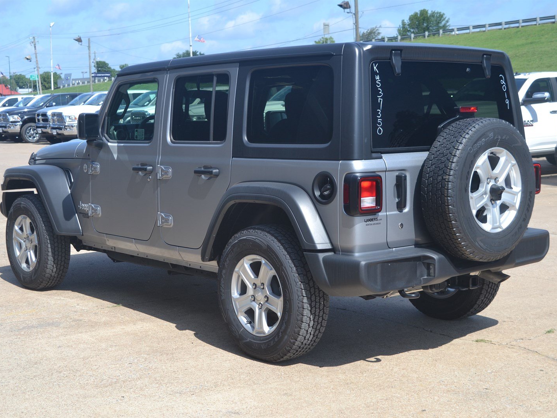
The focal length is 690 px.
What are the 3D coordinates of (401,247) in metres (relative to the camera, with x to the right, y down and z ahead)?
(0.75, 0.23, 4.18)

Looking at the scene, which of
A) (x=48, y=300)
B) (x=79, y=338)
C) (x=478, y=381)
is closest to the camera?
(x=478, y=381)

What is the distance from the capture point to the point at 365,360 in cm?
454

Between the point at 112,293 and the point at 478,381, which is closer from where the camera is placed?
the point at 478,381

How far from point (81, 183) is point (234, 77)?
82.0 inches

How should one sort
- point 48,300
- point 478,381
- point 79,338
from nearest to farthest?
point 478,381 → point 79,338 → point 48,300

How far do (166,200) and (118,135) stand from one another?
92 centimetres

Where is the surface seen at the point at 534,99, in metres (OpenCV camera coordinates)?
(4.96, -2.11, 13.41)

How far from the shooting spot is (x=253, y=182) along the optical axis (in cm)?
450

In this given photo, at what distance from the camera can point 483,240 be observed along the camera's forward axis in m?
4.14

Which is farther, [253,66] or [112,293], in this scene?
[112,293]

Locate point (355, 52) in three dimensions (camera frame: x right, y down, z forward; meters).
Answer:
(0.45, -0.92, 4.04)

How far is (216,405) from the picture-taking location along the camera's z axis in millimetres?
3772

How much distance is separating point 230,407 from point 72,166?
10.9 feet

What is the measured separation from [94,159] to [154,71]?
101 centimetres

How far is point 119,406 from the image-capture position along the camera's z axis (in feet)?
12.4

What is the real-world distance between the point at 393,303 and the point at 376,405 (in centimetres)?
235

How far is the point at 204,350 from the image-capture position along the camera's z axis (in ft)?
15.6

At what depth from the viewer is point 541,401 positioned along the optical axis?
379cm

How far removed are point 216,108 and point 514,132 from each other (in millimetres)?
2023

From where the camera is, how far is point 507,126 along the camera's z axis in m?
4.27

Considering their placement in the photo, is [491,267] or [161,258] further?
[161,258]

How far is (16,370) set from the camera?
4.36 metres
